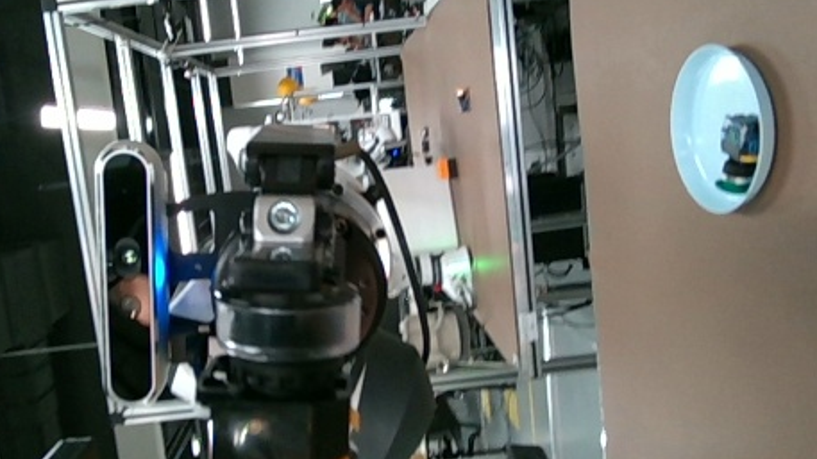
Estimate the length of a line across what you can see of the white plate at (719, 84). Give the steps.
Actual size ≈ 17.9 cm
Edges: (722, 47), (722, 213)
Size in pixels = 213 − 47 = 166 px
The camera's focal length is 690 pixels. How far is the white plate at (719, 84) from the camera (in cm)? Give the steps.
Distance = focal length × actual size / size in pixels = 690 × 17.9 / 166 = 74.4 cm
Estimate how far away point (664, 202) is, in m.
0.93
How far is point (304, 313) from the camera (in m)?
0.16
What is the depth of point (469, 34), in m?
2.12
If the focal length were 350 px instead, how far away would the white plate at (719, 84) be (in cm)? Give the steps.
Distance = focal length × actual size / size in pixels = 350 × 17.9 / 166 = 37.7 cm
